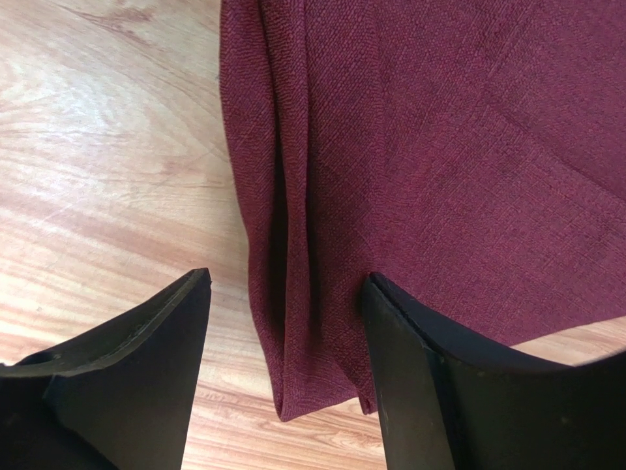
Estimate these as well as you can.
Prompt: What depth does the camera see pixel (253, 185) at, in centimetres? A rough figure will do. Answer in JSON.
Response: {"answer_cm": 16}

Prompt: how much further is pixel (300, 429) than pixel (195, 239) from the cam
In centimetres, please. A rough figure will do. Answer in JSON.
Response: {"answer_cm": 4}

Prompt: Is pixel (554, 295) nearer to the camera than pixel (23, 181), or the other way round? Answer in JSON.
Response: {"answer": "pixel (23, 181)"}

